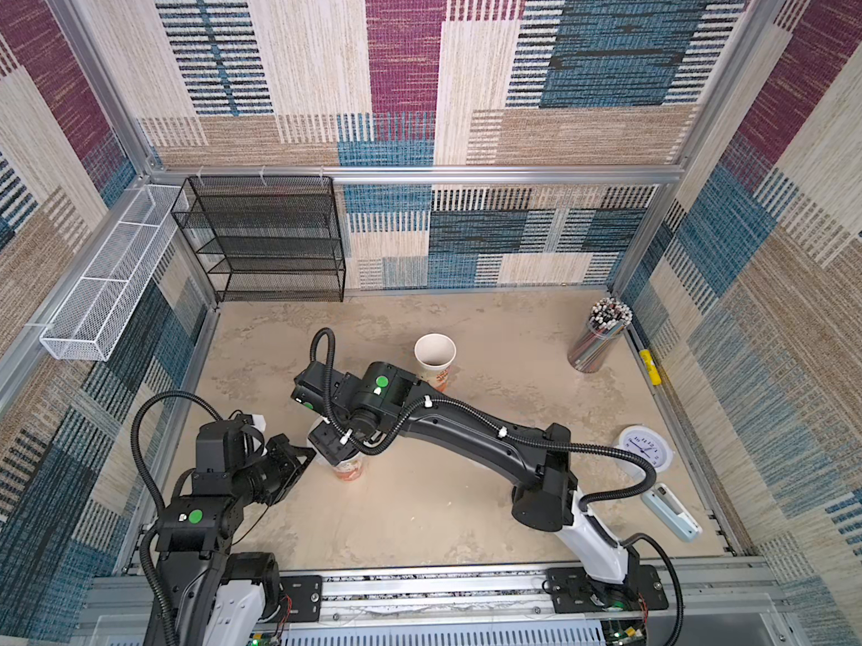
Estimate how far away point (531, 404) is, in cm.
100.2
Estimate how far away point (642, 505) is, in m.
0.851
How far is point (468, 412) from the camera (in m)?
0.506
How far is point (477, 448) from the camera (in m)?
0.499
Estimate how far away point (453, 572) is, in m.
0.789
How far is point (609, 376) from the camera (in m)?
1.045
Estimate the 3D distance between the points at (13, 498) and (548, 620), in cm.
87.7
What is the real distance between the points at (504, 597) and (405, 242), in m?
0.841
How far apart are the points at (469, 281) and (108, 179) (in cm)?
90.9
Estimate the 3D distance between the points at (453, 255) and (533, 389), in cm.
43.0
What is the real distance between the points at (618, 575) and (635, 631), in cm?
20.0
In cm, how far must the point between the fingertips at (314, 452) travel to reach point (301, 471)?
8.0
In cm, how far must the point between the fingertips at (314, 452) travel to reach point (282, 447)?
10.6
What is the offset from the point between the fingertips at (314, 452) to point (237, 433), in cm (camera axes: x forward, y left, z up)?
-17.0, 7.0, 7.5
